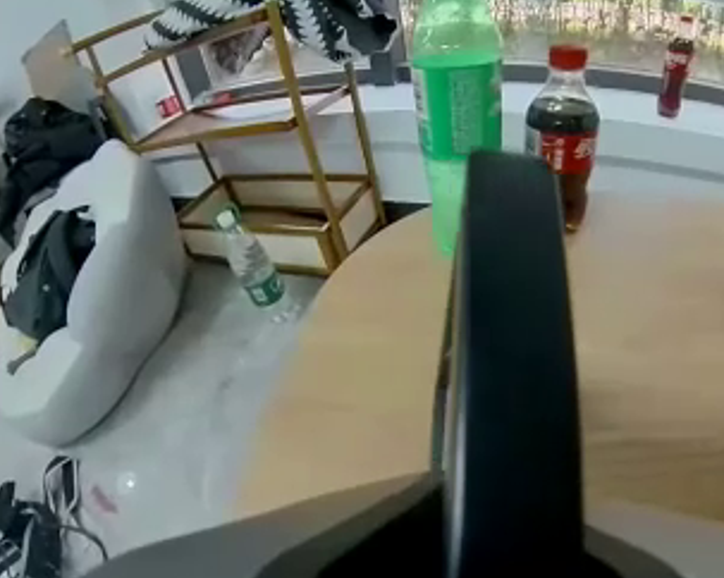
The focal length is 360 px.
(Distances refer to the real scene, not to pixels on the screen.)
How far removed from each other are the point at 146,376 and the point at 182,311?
0.240 metres

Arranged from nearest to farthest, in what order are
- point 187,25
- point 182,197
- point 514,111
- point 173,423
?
point 187,25 < point 514,111 < point 173,423 < point 182,197

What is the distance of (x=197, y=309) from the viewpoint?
1.147 metres

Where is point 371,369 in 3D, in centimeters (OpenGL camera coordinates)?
(0.6, -5.6, -25.3)

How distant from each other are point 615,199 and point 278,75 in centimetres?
144.5

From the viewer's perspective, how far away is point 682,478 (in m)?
0.132

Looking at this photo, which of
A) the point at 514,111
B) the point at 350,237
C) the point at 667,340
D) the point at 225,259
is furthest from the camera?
the point at 225,259

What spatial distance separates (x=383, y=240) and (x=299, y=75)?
48.86 inches

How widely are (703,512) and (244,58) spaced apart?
4.510 ft

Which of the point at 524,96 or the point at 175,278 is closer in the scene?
the point at 524,96

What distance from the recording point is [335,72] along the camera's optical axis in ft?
4.018

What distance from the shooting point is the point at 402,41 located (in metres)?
1.076

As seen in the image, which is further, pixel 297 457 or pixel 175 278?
pixel 175 278

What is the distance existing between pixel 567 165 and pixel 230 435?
83.5cm

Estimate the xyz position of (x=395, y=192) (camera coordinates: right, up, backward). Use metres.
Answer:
(0.097, 0.303, -1.114)

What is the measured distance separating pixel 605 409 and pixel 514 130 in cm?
80.4

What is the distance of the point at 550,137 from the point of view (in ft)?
0.797

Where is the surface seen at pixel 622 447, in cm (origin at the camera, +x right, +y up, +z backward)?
(14.4, -9.3, -15.9)

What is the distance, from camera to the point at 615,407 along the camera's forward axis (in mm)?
177

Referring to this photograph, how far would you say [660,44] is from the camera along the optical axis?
68.2 cm

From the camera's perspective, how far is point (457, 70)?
0.200 meters

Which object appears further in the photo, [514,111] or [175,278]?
[175,278]

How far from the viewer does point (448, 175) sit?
25.5 cm
